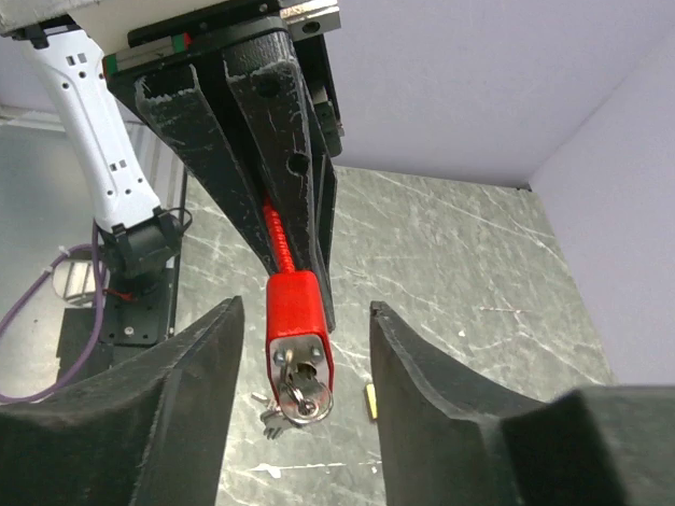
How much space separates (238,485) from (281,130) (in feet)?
1.627

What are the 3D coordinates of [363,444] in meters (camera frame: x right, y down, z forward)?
(0.033, 0.247, 0.604)

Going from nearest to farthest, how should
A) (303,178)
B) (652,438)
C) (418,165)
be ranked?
(652,438), (303,178), (418,165)

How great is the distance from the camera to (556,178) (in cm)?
95.1

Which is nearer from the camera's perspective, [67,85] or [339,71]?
[67,85]

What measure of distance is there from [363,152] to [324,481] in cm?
57.3

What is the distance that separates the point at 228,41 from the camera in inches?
5.60

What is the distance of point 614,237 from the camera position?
81.6 cm

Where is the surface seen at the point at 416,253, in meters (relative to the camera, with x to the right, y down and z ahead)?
(0.133, 0.001, 0.806)

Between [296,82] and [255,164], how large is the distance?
0.036 metres

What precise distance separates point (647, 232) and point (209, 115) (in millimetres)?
810

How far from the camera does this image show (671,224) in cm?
72.2

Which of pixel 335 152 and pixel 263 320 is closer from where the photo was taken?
pixel 335 152

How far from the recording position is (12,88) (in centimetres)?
68.9

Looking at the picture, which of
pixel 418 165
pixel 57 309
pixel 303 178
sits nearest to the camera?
pixel 303 178

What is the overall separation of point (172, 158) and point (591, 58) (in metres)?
0.705

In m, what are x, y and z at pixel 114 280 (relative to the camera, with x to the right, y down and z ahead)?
(-0.285, 0.035, 0.584)

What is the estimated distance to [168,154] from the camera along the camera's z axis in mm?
760

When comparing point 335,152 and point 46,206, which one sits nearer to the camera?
point 335,152

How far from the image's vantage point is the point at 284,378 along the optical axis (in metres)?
0.137

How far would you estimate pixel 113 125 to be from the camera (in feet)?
1.498

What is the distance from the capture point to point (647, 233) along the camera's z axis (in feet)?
2.482

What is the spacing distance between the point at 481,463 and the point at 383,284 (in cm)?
70.4
